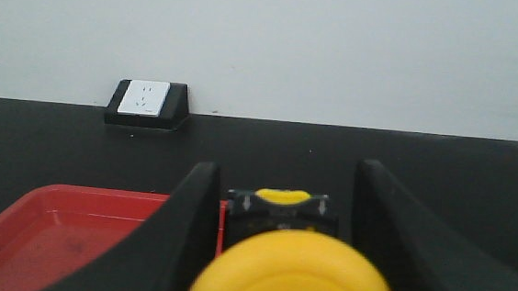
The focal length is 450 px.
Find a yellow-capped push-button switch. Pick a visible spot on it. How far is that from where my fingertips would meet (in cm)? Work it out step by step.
Where the fingertips would meet: at (288, 197), depth ~ 12.0 cm
Yellow-capped push-button switch: at (275, 196), depth ~ 9.8 cm
Ahead = object depth - fingertip depth = 9.8 - 12.0 = -2.2 cm
Right of the fingertips ~ -0.3 cm
Down from the fingertips ~ -0.6 cm
Straight-line distance = sqrt(ahead**2 + right**2 + down**2) = sqrt((-2.2)**2 + (-0.3)**2 + (-0.6)**2) = 2.3 cm
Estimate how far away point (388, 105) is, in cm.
91.9
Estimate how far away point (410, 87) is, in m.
0.900
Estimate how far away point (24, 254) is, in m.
0.554
